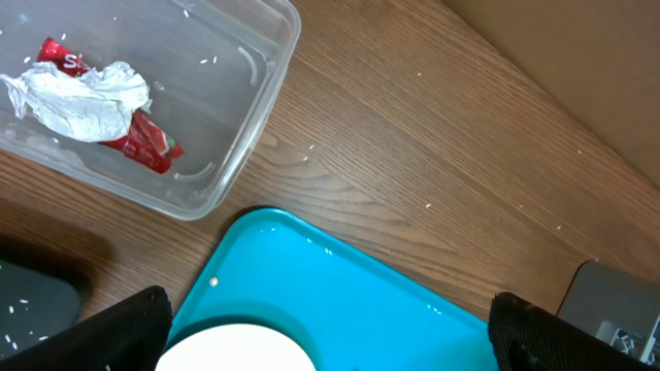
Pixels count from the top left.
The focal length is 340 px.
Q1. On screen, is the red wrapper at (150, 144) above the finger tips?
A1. Yes.

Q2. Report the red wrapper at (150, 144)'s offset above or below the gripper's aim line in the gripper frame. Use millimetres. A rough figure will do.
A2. Move 25mm down.

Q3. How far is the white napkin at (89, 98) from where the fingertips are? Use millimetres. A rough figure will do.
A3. Around 276mm, I'd say.

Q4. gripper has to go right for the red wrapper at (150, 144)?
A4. no

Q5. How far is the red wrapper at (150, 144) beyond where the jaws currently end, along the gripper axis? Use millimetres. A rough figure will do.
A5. 213mm in the pointing direction.

